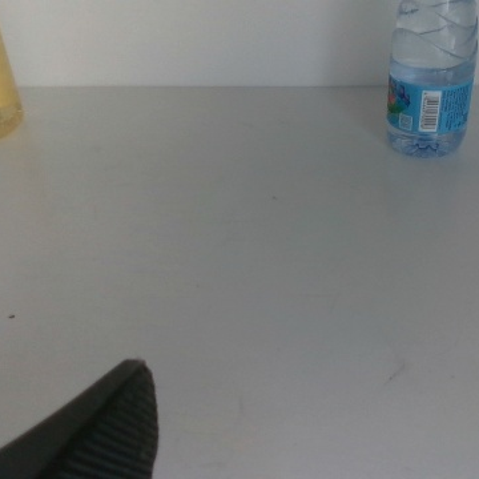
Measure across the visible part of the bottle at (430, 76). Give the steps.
True span ≈ 6.1 cm
Edge pixels: (390, 74), (473, 80)
Span in pixels = √((473 - 390)² + (80 - 74)²) = 83 px
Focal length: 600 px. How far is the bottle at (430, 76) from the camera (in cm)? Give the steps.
Depth = focal length × true span / span in pixels = 600 × 6.1 / 83 = 44.1 cm
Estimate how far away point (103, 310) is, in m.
0.346
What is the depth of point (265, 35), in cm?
57.9
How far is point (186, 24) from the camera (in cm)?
57.4
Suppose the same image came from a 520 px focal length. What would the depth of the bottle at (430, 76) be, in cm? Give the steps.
Depth = focal length × true span / span in pixels = 520 × 6.1 / 83 = 38.2 cm
